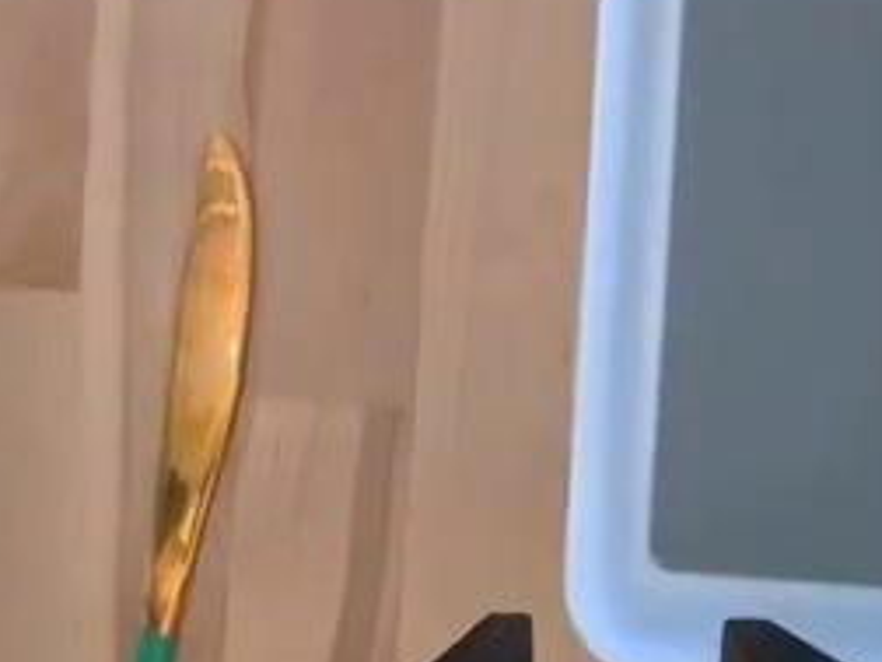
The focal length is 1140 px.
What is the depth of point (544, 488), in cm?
29.0
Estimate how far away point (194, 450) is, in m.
0.30
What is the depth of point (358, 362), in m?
0.29
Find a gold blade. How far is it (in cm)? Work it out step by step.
Location: (222, 243)
Opposite edges: (174, 630), (234, 154)
Span in the image = sqrt((234 - 174)**2 + (630 - 154)**2) = 480 px
True span ~ 12.7 cm
Distance = focal length * true span / span in the image = 1140 * 12.7 / 480 = 30.2 cm
